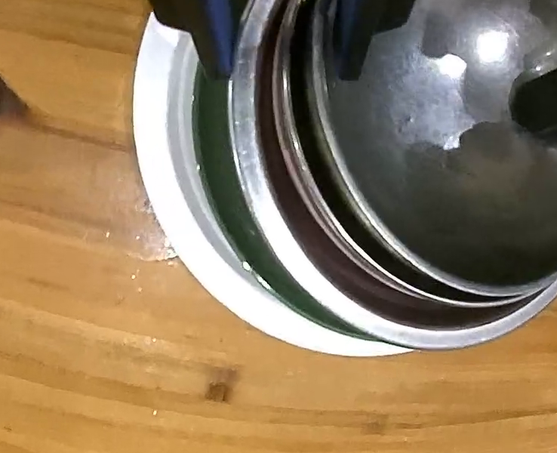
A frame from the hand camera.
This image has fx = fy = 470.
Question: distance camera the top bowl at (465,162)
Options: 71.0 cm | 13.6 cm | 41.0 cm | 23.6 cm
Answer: 13.6 cm

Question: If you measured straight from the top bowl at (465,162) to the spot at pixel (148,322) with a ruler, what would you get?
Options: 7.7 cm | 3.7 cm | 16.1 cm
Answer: 16.1 cm

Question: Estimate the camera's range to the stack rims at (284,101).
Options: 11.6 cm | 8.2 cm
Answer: 11.6 cm

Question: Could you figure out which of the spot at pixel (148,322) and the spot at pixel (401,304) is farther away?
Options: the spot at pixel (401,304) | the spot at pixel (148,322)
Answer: the spot at pixel (148,322)

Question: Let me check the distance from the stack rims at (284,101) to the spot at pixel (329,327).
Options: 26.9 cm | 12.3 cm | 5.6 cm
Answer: 12.3 cm

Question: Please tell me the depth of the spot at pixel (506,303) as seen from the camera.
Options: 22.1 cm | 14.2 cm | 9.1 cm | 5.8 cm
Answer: 14.2 cm

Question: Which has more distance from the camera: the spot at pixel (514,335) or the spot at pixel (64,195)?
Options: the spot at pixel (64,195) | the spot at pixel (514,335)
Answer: the spot at pixel (514,335)

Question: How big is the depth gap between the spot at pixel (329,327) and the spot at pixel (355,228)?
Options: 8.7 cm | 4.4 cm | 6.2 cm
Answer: 8.7 cm

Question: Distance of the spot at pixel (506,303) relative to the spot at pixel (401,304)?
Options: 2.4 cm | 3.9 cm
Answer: 3.9 cm

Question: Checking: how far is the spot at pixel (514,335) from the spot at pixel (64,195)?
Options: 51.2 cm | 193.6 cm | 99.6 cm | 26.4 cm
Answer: 26.4 cm

